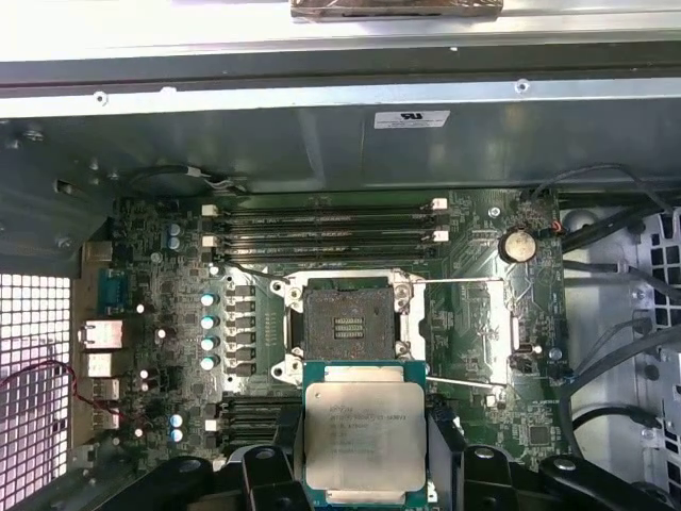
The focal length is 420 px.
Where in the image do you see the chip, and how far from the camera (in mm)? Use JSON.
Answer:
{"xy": [364, 439], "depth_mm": 151}

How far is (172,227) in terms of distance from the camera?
0.915ft

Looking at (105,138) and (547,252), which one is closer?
(105,138)

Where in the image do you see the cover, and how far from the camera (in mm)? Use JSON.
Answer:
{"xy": [498, 332], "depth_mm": 272}

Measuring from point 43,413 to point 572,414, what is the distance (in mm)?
321

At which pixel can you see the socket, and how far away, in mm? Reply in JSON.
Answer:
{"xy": [349, 325], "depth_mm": 274}

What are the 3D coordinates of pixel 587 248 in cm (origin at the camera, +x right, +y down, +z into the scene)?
(17.6, -0.8, 29.6)

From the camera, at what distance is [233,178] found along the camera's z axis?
0.265 m

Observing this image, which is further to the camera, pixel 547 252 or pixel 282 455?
pixel 547 252

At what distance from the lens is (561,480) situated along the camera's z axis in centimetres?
10.0

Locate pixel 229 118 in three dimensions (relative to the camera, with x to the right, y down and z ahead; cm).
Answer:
(-4.5, -5.8, 17.3)

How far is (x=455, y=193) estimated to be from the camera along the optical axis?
11.18 inches

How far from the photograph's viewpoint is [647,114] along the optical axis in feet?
0.511

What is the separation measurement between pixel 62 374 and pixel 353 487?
0.604 ft

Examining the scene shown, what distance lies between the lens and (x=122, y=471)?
266 millimetres

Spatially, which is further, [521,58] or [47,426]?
[47,426]

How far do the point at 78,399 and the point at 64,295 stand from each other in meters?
0.063

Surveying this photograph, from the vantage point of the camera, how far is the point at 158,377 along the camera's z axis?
275 mm

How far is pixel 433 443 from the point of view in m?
0.140

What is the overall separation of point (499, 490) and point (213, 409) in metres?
0.203
